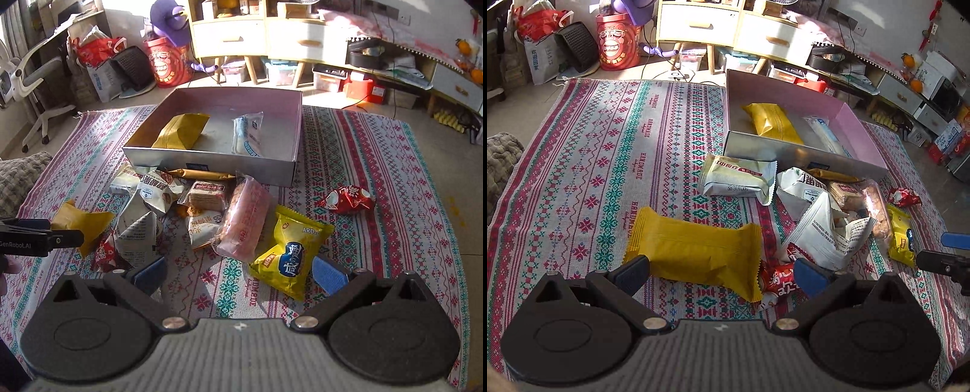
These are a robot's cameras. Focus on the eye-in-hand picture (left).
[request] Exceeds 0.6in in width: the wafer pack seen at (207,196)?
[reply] Yep
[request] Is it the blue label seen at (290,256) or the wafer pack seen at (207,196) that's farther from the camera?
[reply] The wafer pack
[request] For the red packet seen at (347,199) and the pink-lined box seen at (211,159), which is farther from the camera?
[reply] The pink-lined box
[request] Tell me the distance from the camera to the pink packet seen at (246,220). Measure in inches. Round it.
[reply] Approx. 8in
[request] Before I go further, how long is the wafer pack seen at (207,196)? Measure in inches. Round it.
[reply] Approx. 2in
